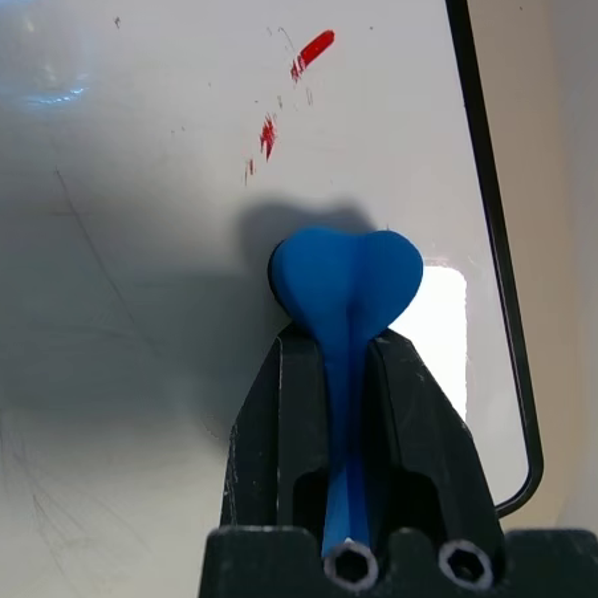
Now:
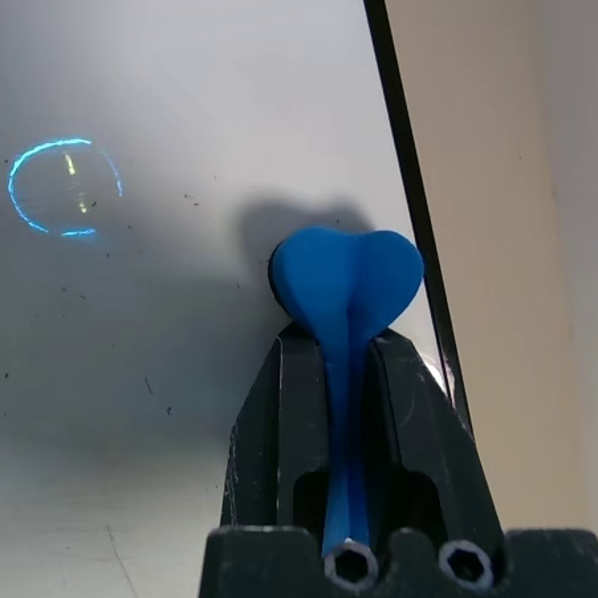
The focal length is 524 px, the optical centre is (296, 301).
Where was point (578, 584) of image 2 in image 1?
on the gripper
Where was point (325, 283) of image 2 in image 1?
moved
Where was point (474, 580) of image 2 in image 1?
on the gripper
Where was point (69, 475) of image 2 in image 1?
[10, 167]
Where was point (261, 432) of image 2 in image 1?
on the gripper
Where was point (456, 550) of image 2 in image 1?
on the gripper
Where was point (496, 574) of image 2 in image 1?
on the gripper
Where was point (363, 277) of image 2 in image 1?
moved
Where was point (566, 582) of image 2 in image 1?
on the gripper
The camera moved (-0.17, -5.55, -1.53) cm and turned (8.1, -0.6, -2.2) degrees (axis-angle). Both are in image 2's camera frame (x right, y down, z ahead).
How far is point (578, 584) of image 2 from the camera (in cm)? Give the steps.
Same point in image 1: it moves with the camera, so can't triangulate
Depth ~ 6.1 cm
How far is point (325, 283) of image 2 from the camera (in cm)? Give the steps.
Same point in image 1: it moved, so can't triangulate
Depth ~ 11.5 cm
